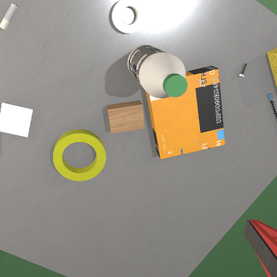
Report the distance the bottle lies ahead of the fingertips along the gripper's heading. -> 0.332 m
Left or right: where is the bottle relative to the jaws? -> right
